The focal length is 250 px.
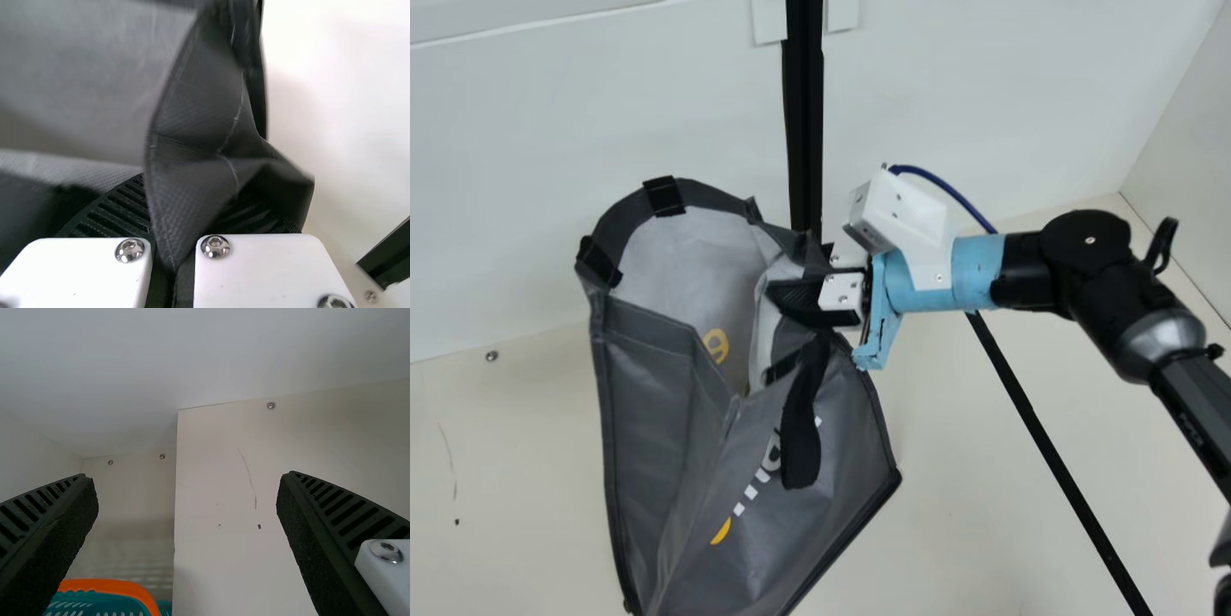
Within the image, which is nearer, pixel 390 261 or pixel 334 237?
pixel 390 261

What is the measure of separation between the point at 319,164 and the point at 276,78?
0.416 feet

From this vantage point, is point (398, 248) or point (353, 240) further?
point (353, 240)

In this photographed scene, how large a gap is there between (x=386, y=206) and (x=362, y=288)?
0.429ft

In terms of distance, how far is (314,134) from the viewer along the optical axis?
0.317 meters

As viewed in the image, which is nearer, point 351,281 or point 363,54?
point 363,54

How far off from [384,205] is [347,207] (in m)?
0.049

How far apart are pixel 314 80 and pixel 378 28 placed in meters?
0.082

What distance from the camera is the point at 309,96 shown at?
30.1 centimetres

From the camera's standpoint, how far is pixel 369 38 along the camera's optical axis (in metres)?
0.221

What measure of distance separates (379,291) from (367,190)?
148mm

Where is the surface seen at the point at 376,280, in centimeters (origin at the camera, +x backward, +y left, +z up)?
(-31.8, -21.8, -16.2)

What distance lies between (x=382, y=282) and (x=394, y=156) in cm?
17.7

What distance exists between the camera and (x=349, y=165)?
11.42 inches

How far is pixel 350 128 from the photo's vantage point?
270mm

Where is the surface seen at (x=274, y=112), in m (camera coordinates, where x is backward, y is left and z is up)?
(-0.366, -0.100, 0.060)

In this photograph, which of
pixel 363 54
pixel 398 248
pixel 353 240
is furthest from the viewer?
pixel 353 240

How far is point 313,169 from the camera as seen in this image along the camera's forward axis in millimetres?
340

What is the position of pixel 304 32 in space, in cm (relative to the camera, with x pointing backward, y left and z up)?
(-27.6, -11.0, 13.4)

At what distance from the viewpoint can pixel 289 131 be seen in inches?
13.95

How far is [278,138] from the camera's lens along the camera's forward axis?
37.9 centimetres

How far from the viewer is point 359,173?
0.282 meters

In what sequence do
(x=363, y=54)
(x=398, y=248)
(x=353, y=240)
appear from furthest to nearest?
(x=353, y=240) → (x=398, y=248) → (x=363, y=54)
